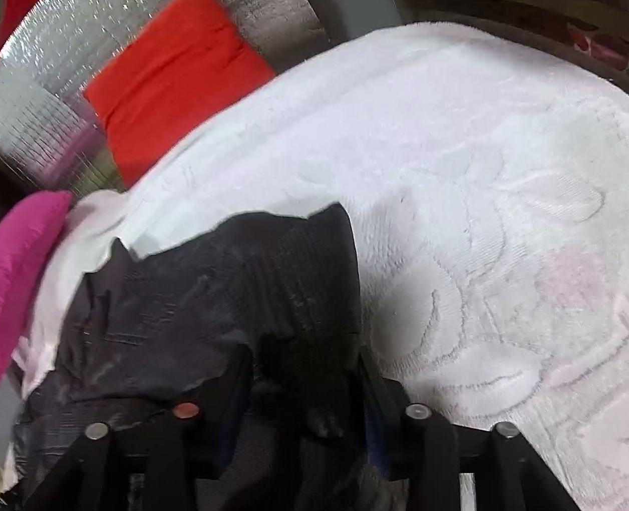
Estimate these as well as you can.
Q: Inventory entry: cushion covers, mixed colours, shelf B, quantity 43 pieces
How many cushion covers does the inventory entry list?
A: 43 pieces
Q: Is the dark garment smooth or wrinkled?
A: Wrinkled
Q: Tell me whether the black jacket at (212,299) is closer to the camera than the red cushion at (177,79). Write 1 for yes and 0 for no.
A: 1
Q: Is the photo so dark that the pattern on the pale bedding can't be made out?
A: No, there is enough light to see the raised pattern on the bedding.
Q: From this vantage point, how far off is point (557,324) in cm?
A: 10.4
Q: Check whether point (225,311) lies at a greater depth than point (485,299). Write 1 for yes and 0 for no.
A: 1
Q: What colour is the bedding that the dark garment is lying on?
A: White
